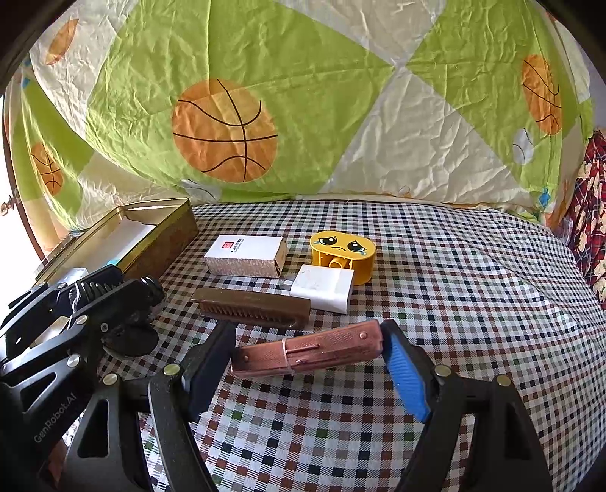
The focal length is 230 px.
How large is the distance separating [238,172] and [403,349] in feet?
1.000

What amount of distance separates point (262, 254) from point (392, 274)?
0.129m

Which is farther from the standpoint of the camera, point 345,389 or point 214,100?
point 214,100

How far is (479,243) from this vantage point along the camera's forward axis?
0.244m

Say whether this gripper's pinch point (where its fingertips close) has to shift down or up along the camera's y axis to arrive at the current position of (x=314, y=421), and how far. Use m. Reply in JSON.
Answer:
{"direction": "down", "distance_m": 0.064}

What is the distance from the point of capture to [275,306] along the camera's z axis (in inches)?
6.69

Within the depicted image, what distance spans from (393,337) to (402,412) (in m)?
0.071

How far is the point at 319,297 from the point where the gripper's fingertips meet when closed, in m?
0.053

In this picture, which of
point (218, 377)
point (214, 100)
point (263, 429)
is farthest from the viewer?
point (214, 100)

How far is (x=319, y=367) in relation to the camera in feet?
0.326

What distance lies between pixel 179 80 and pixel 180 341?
32.7 centimetres

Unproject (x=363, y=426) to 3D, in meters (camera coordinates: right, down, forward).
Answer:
(0.036, 0.103, 0.114)

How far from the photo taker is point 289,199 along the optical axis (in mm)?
364

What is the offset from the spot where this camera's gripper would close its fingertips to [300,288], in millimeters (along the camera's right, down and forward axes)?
(-5, -14, 58)

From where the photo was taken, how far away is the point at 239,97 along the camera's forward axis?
0.783 feet

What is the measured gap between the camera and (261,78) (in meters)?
0.223

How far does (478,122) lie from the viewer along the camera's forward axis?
22.7cm

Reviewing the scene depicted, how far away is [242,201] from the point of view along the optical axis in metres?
0.367

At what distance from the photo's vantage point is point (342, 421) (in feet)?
0.387

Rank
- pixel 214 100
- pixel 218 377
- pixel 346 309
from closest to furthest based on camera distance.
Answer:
pixel 218 377 → pixel 346 309 → pixel 214 100

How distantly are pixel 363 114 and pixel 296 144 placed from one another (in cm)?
9.8

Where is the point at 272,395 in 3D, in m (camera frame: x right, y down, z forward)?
(-0.022, 0.090, 0.135)

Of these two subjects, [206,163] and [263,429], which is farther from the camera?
[206,163]

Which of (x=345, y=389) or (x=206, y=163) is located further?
(x=206, y=163)

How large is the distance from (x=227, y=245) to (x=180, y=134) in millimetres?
196

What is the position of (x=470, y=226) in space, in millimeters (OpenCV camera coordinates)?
(243, -51, 279)

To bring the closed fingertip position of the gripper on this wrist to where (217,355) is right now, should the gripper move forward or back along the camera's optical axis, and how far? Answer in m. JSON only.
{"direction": "back", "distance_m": 0.040}
